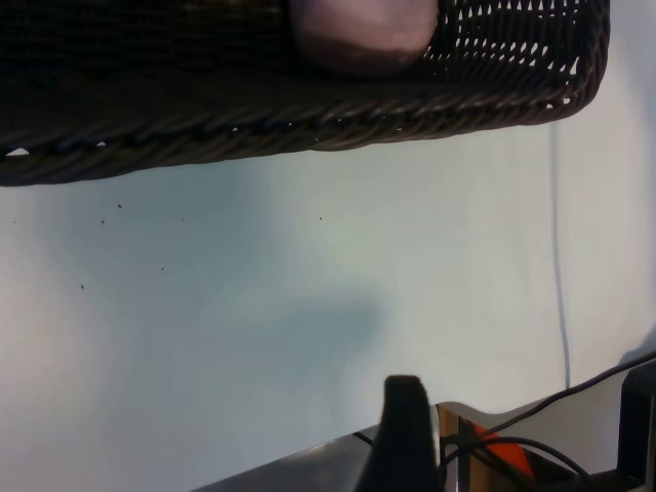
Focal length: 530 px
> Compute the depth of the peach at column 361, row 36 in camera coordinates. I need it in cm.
28.0
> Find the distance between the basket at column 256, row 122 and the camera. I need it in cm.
19.0
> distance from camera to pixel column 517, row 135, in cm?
38.7
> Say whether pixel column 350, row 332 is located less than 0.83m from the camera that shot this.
yes
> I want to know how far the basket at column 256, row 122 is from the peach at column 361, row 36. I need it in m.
0.117
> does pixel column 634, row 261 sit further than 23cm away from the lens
yes
